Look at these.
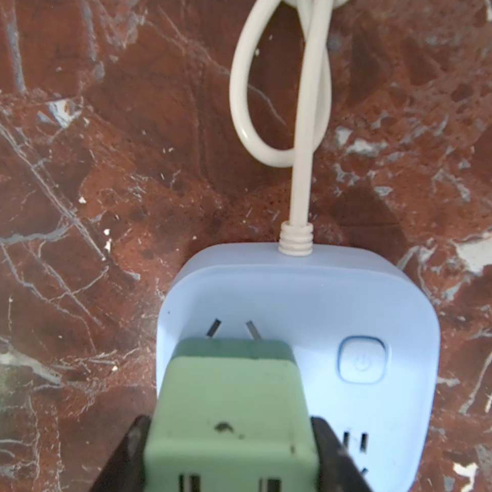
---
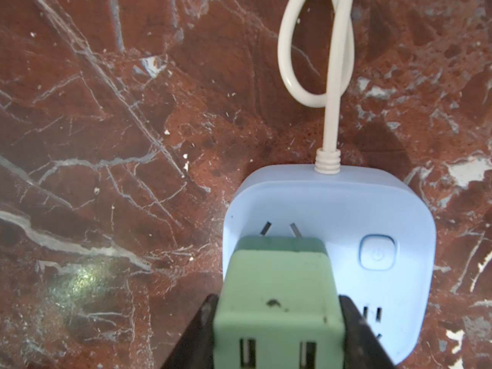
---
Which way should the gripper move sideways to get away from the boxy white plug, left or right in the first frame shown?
left
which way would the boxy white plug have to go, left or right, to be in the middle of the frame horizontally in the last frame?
left
